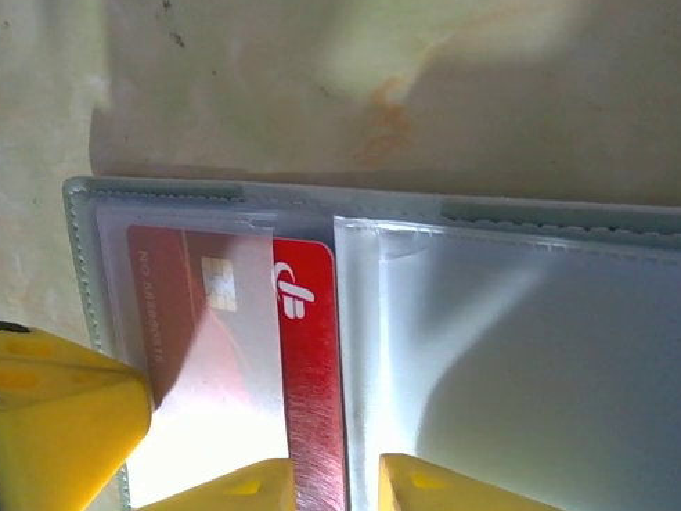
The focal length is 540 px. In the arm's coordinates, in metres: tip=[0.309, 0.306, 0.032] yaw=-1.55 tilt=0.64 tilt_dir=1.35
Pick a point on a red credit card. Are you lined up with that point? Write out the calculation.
Red credit card: at (302, 263)
Spot straight below the gripper: (371, 448)
Error right in the picture ≈ -0.011 m
Error up in the picture ≈ 0.036 m
Picture right, in the arm's axes = (cos(yaw), sin(yaw)) = (cos(-1.55), sin(-1.55)) = (0.021, -1.000)
Picture up, in the arm's axes = (-sin(yaw), cos(yaw)) = (1.000, 0.021)
Move = error right × picture right + error up × picture up = -0.011 × (0.021, -1.000) + 0.036 × (1.000, 0.021) = (0.036, 0.012) m
Goal = tip + move = (0.309, 0.306) + (0.036, 0.012) = (0.345, 0.318) m
Length of the move = √(0.036² + 0.012²) = 0.038 m
Lined up (within 0.02 m)? 0.038 ≥ 0.02, so no
